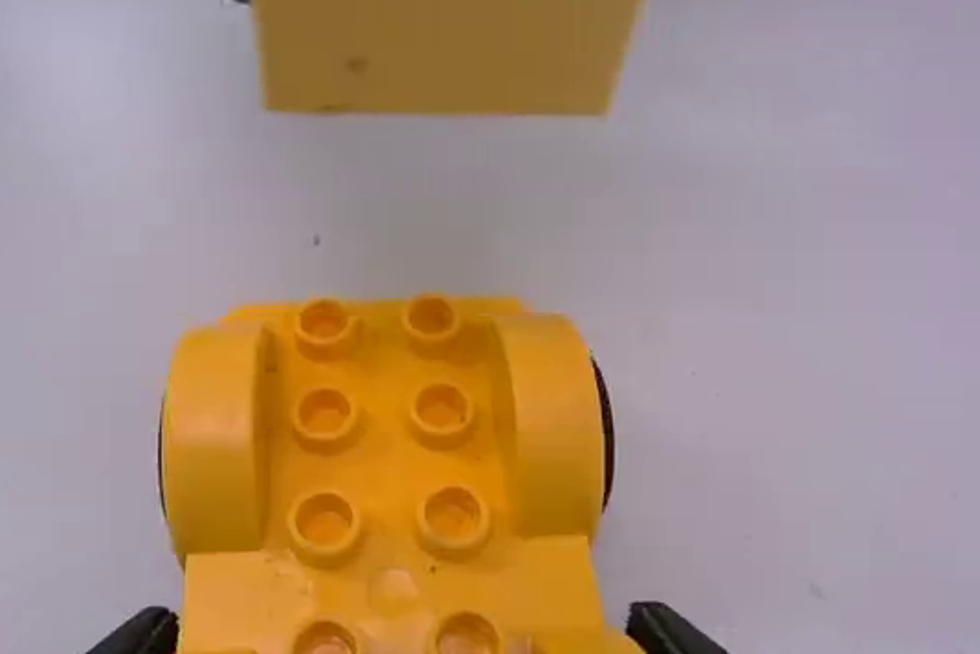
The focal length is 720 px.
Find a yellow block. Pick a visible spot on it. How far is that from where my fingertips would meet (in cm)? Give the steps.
Where the fingertips would meet: at (411, 647), depth ≈ 9.5 cm
Yellow block: at (450, 28), depth ≈ 6.1 cm
Forward = object depth - fingertip depth = 6.1 - 9.5 = -3.4 cm
Right of the fingertips ≈ 0.3 cm
Down from the fingertips ≈ -6.5 cm
Total distance = √(forward² + right² + down²) = √((-3.4)² + 0.3² + (-6.5)²) = 7.3 cm
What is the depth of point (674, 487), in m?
0.122
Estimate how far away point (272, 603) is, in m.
0.084
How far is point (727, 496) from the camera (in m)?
0.121
